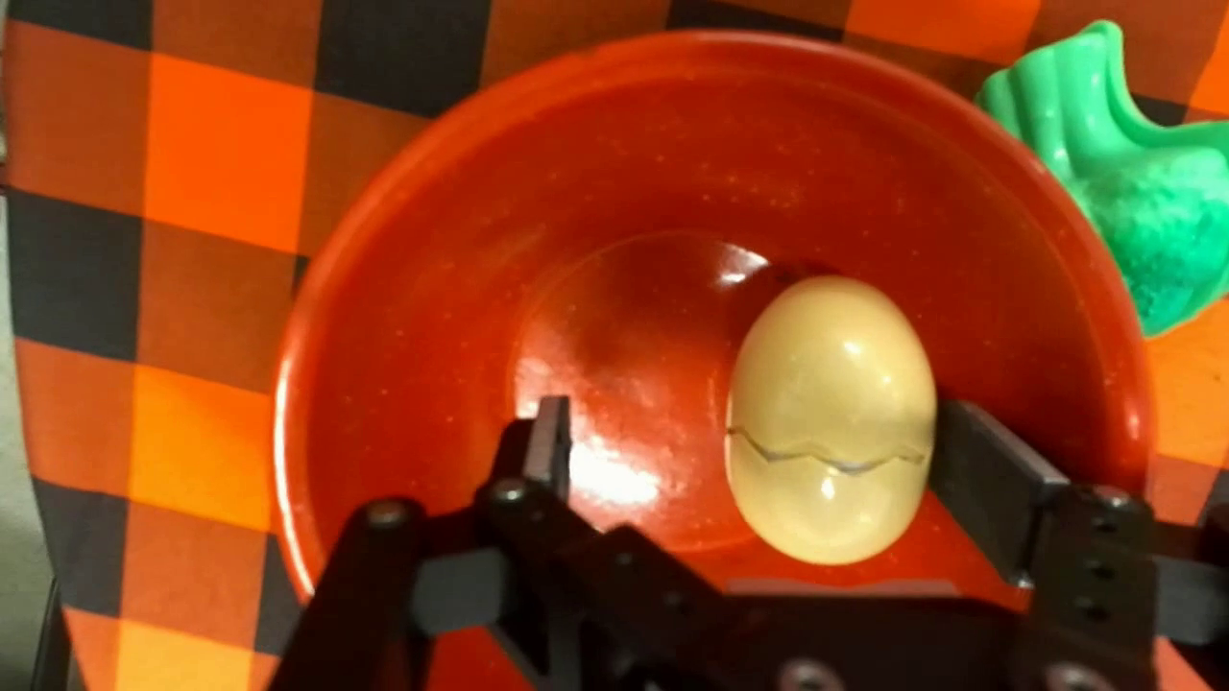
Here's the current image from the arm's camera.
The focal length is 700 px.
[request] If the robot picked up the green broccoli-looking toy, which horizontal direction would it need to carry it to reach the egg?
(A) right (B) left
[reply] B
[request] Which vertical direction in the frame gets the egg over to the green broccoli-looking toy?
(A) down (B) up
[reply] B
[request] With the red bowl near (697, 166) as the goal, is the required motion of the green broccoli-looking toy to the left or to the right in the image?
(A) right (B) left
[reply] B
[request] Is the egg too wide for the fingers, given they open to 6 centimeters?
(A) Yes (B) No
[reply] B
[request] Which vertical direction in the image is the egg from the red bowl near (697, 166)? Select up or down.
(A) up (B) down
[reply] B
